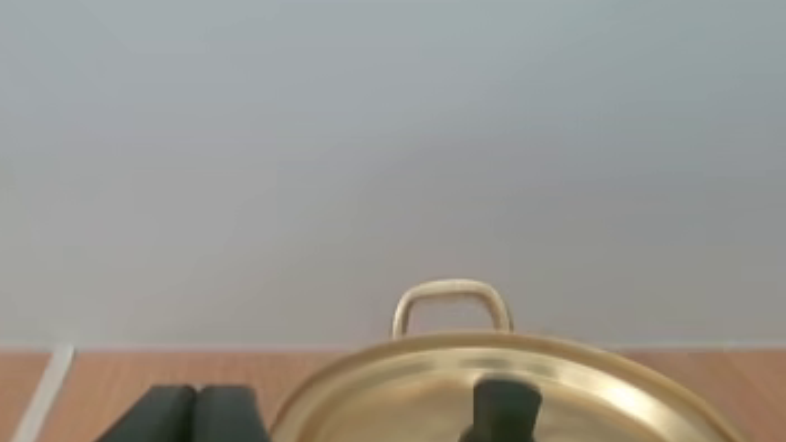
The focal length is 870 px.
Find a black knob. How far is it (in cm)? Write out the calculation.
Location: (501, 423)
Edges: (472, 418), (535, 431)
Size in pixels = sqrt((535 - 472)^2 + (431 - 418)^2) = 64 px
Physical size: about 2.1 cm
Distance from the camera = focal length * physical size / size in pixels = 870 * 2.1 / 64 = 28.5 cm
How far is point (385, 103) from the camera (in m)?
0.465
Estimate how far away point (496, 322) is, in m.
0.388
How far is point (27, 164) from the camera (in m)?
0.480
